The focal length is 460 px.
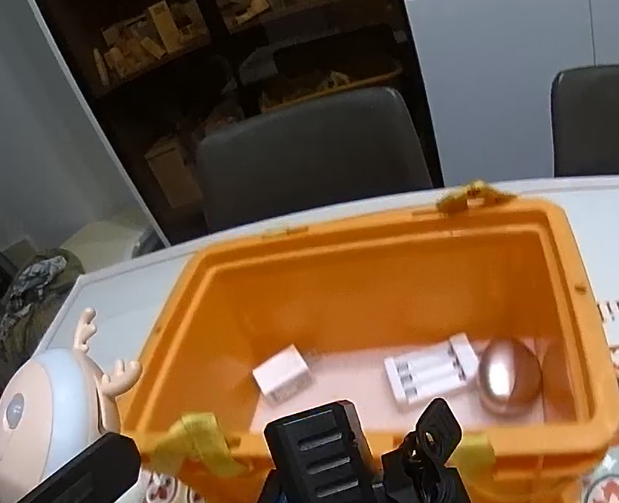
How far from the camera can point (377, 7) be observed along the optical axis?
1.33m

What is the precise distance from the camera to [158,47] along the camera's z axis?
3.658 feet

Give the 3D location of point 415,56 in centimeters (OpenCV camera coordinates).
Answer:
(21.2, -44.0, 92.8)

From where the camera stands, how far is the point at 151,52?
1119 millimetres

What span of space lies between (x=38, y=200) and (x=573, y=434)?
6.892 feet

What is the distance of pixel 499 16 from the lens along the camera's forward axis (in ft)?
2.69

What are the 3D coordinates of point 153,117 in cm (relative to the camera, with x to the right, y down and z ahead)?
(-50.1, -45.4, 138.5)

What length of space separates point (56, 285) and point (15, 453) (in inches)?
57.32

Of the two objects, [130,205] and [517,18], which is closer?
[517,18]

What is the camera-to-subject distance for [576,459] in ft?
0.57

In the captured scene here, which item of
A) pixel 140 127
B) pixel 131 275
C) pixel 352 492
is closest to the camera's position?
pixel 352 492

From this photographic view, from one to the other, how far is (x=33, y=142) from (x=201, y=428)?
1833mm

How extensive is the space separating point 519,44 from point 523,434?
3.052ft

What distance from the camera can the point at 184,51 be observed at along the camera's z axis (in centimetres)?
109.0

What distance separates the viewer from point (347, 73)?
118.2 cm

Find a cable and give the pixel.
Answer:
(431, 494)

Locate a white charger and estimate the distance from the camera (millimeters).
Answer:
[282, 377], 397 millimeters

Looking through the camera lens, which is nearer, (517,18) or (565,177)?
(565,177)

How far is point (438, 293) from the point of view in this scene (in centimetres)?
35.5

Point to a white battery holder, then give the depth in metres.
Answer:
(430,377), 0.357 metres

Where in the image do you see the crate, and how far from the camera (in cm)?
(571, 273), 23.6 cm
